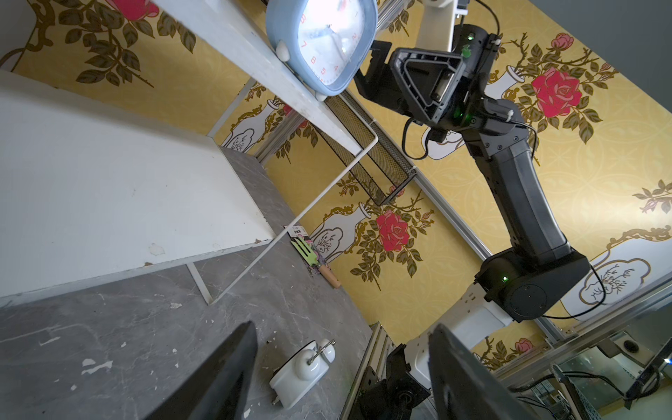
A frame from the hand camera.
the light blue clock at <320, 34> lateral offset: Left 0.014 m.
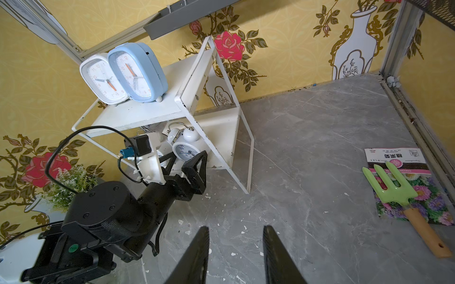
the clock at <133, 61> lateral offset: Left 0.172 m.
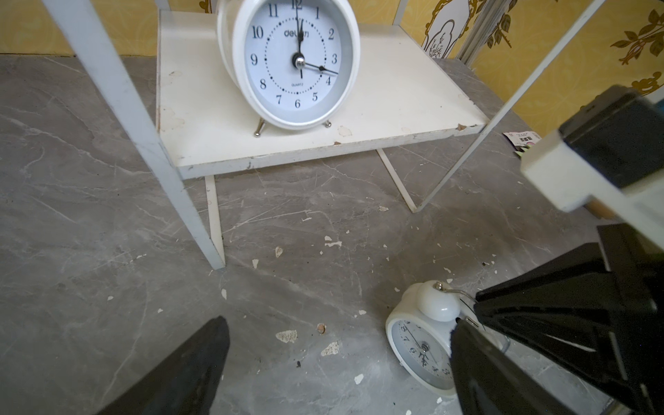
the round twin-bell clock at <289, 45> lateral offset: Left 0.025 m.
